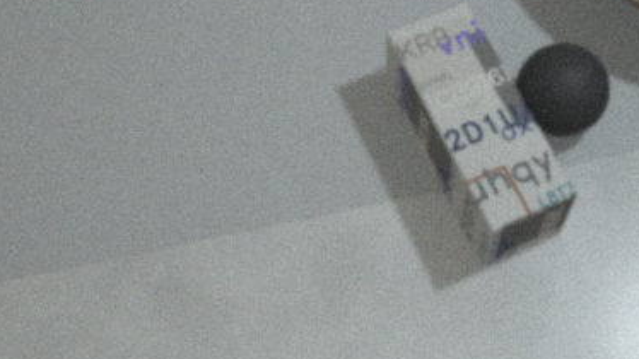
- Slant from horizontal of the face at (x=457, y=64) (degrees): 0 deg
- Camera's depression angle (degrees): 68 deg
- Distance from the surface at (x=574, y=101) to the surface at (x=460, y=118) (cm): 5 cm
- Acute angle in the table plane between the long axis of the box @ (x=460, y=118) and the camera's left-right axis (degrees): 66 deg
